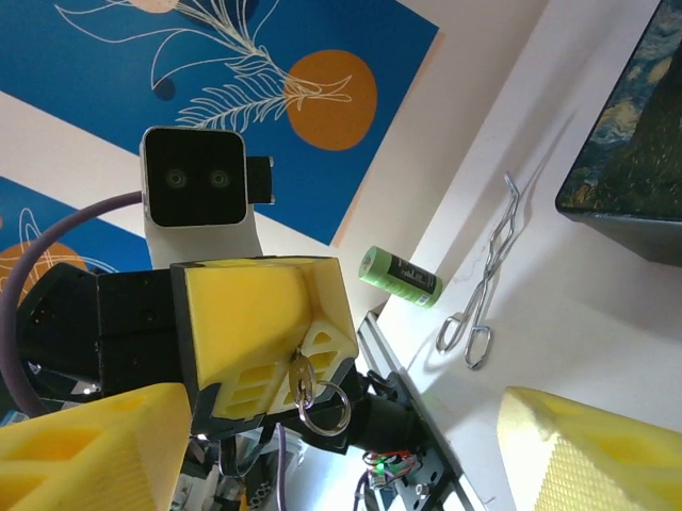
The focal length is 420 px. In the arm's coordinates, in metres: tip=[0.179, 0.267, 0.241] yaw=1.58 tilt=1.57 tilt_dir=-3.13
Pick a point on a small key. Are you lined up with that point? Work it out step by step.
Small key: pixel (302, 372)
Where the gripper would land if lowered vertically: right of the picture
Error right in the picture ≈ -0.015 m
Error up in the picture ≈ 0.021 m
Picture right, in the arm's axes = (cos(yaw), sin(yaw)) = (cos(1.58), sin(1.58)) = (-0.009, 1.000)
Picture up, in the arm's axes = (-sin(yaw), cos(yaw)) = (-1.000, -0.009)
Move = error right · picture right + error up · picture up = -0.015 · (-0.009, 1.000) + 0.021 · (-1.000, -0.009) = (-0.021, -0.015) m
Target = tip + move = (0.179, 0.267) + (-0.021, -0.015) = (0.158, 0.252) m
Length of the move = √((-0.021)² + (-0.015)²) = 0.026 m
Lined up (within 0.02 m)? 0.026 ≥ 0.02, so no
